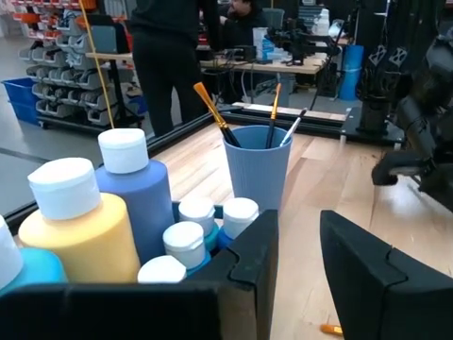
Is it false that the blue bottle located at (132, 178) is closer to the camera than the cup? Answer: No
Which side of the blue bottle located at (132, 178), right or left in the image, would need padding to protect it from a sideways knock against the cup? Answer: Right
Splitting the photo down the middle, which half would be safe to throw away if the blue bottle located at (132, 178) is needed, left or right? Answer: Right
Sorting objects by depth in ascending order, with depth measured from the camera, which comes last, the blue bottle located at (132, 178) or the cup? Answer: The cup
